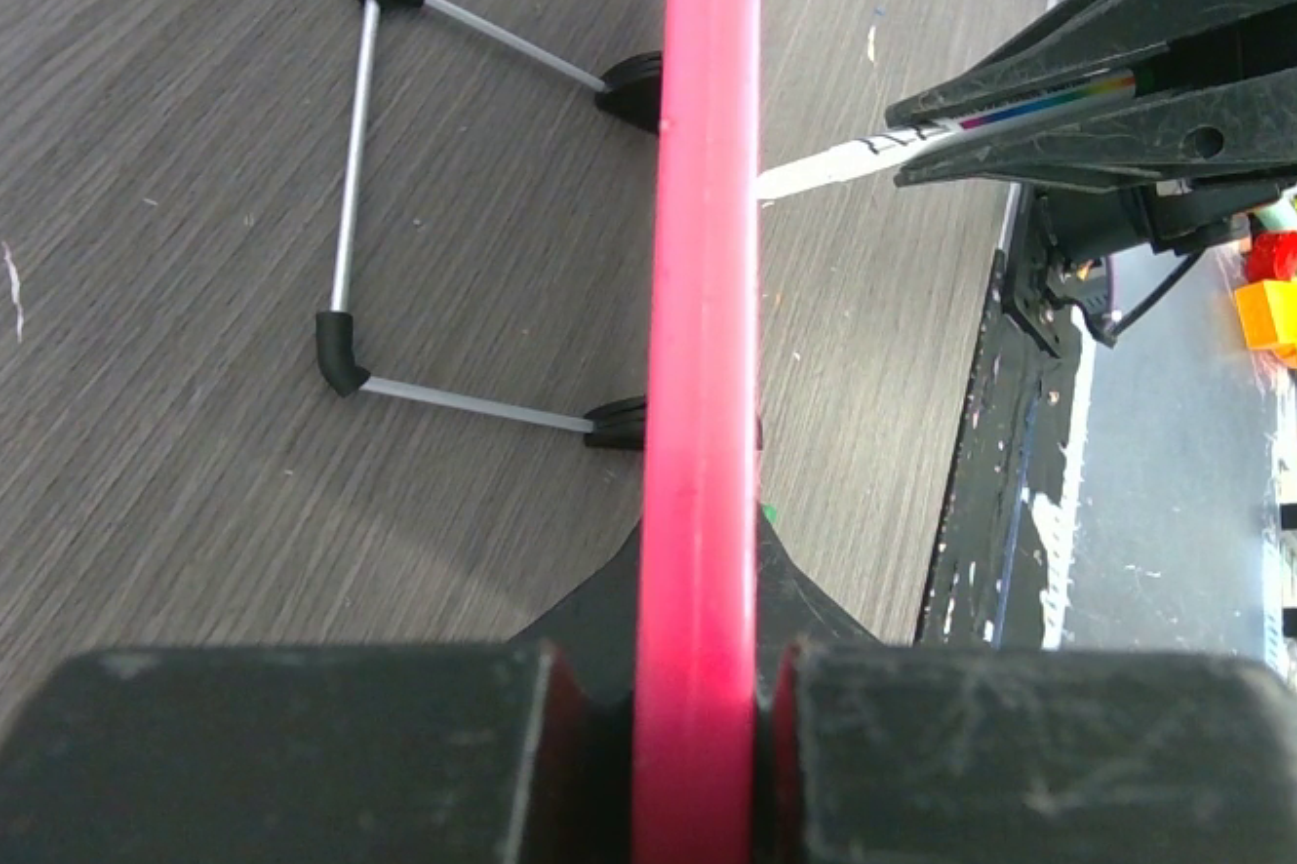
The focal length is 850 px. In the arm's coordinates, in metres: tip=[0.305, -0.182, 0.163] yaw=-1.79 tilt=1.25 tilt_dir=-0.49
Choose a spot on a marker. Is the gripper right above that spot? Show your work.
Marker: pixel (882, 151)
Going straight down, the gripper lands at: (393, 574)
Error right in the image ≈ 0.077 m
Error up in the image ≈ 0.113 m
Image right, in the arm's axes = (cos(yaw), sin(yaw)) = (cos(-1.79), sin(-1.79)) = (-0.217, -0.976)
Image up, in the arm's axes = (-sin(yaw), cos(yaw)) = (0.976, -0.217)
Move = error right · image right + error up · image up = 0.077 · (-0.217, -0.976) + 0.113 · (0.976, -0.217) = (0.094, -0.100) m
Target = tip + move = (0.305, -0.182) + (0.094, -0.100) = (0.399, -0.282) m
Length of the move = √(0.094² + (-0.100)²) = 0.137 m
Lined up (within 0.02 m)? 0.137 ≥ 0.02, so no
